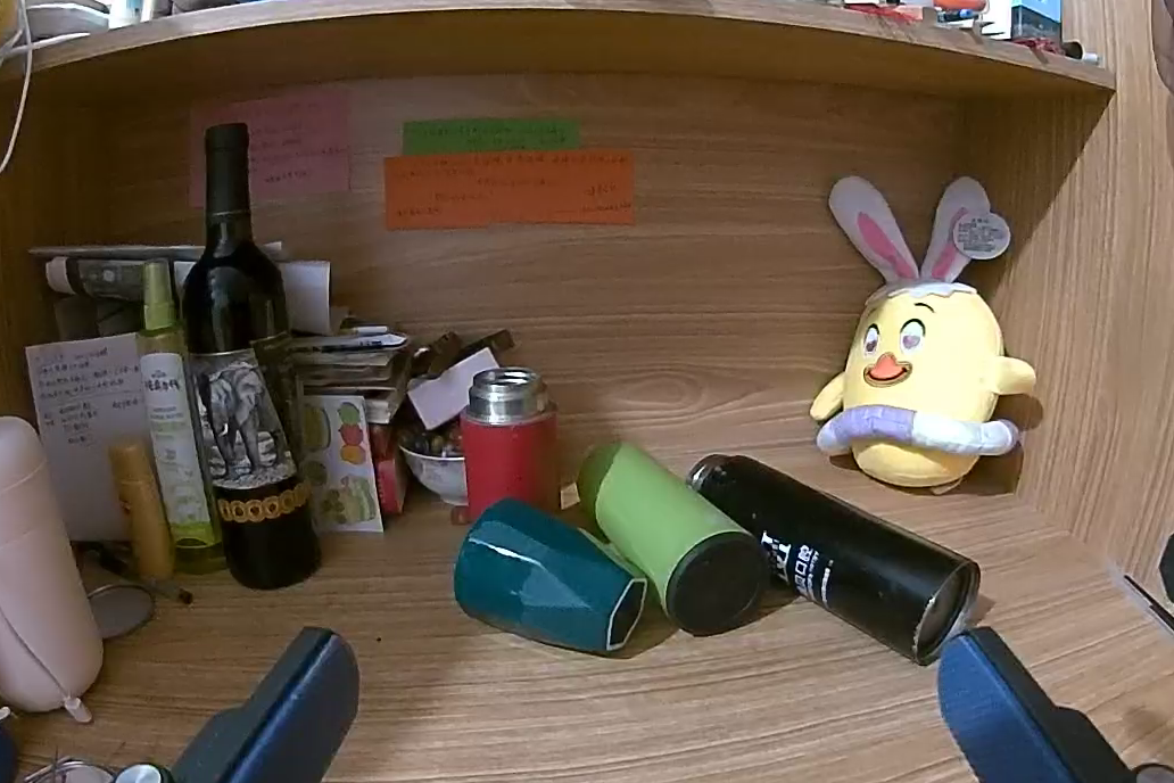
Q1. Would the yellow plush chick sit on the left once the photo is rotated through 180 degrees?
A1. yes

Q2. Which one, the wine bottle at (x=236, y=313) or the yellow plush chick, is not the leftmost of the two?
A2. the yellow plush chick

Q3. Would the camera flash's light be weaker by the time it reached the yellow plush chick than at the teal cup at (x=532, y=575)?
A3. yes

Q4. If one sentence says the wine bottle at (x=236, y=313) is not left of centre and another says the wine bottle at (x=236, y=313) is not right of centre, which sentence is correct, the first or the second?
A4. the second

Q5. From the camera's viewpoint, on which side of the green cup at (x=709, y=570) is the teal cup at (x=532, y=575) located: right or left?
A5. left

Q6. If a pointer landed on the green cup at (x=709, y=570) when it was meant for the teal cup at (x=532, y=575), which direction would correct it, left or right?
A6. left

